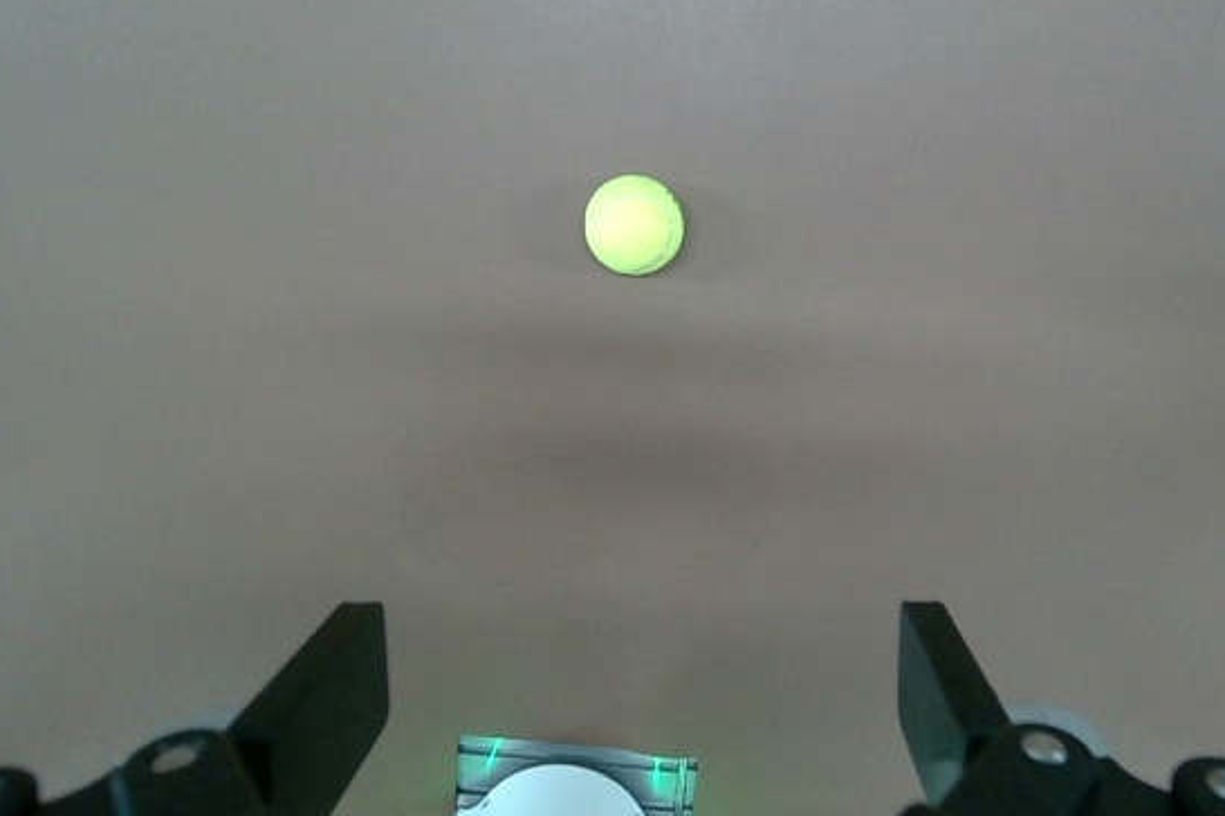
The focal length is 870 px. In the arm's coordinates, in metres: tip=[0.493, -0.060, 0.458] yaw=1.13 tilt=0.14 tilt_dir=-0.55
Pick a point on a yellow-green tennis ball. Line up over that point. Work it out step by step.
Yellow-green tennis ball: pixel (636, 216)
Where the gripper would land: (694, 229)
Gap right in the picture ~ -0.036 m
Gap up in the picture ~ 0.017 m
Picture right, in the arm's axes = (cos(yaw), sin(yaw)) = (cos(1.13), sin(1.13)) = (0.427, 0.904)
Picture up, in the arm's axes = (-sin(yaw), cos(yaw)) = (-0.904, 0.427)
Move = gap right * picture right + gap up * picture up = -0.036 * (0.427, 0.904) + 0.017 * (-0.904, 0.427) = (-0.031, -0.025) m
Target = tip + move = (0.493, -0.060) + (-0.031, -0.025) = (0.462, -0.085) m
Distance to move = sqrt((-0.031)**2 + (-0.025)**2) = 0.040 m
Lined up before moving (within 0.02 m)? 0.040 >= 0.02, so no
